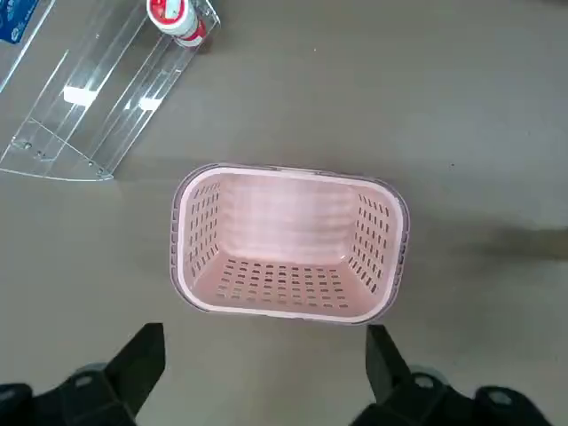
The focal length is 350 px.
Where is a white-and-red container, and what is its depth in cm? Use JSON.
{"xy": [176, 18], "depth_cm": 42.8}
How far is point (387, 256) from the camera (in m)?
0.462
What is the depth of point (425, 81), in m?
0.565
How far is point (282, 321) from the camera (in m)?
0.653
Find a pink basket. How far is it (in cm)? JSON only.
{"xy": [272, 241], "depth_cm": 61.3}
